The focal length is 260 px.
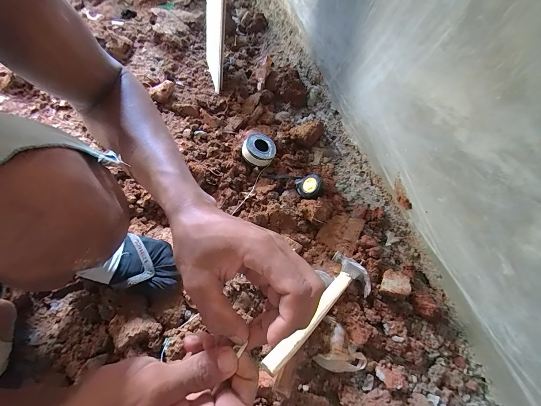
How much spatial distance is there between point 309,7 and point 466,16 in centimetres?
53.5

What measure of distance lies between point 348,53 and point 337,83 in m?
0.091

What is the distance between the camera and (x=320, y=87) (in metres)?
0.789

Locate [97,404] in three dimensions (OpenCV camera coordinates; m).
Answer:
(-0.114, 0.133, 0.170)

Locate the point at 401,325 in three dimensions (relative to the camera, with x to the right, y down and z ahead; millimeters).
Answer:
(253, 236, 495)

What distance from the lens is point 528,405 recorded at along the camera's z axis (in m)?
0.398

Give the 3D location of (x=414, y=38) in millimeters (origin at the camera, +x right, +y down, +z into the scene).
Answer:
(250, -286, 446)

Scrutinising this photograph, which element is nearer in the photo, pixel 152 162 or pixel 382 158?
pixel 152 162

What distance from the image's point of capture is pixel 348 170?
2.315 feet

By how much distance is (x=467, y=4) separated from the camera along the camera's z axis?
0.353 m

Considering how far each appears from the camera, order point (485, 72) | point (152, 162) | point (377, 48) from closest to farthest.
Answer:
point (152, 162) < point (485, 72) < point (377, 48)

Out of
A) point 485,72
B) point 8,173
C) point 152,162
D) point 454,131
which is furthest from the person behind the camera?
point 454,131

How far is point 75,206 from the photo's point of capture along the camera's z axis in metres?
0.164

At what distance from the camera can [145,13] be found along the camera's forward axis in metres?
1.014

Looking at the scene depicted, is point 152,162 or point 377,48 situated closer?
point 152,162

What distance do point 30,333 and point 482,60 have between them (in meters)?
0.902

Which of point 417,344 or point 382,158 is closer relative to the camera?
point 417,344

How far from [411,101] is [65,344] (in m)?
0.798

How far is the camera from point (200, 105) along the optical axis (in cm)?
79.5

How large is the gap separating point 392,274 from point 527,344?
203 millimetres

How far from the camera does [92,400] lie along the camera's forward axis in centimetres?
17.2

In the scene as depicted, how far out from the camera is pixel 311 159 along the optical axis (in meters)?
0.744

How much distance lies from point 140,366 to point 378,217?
545 millimetres
